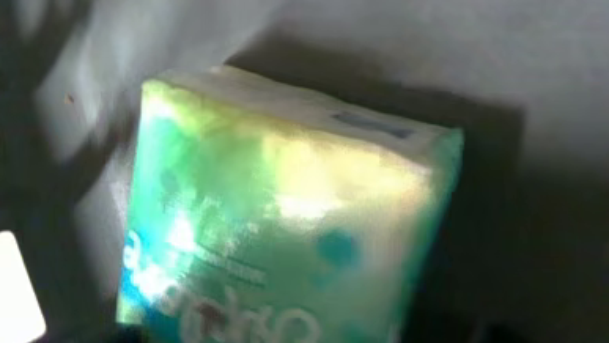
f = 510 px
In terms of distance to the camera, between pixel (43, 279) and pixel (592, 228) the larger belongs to pixel (43, 279).
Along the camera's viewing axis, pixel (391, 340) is 7.3 centimetres out.
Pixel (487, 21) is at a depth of 8.2 centimetres.
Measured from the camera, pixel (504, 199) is 8.7 centimetres away.
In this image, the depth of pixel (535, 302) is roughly 8.9 centimetres.
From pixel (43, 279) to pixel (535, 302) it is 10.5 centimetres.
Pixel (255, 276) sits 7.5 centimetres from the camera.
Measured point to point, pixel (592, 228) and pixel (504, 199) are 1.4 centimetres apart.
